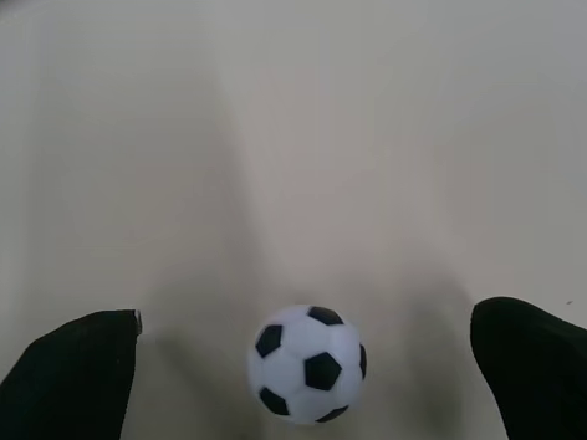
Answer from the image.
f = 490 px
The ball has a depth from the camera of nine centimetres.
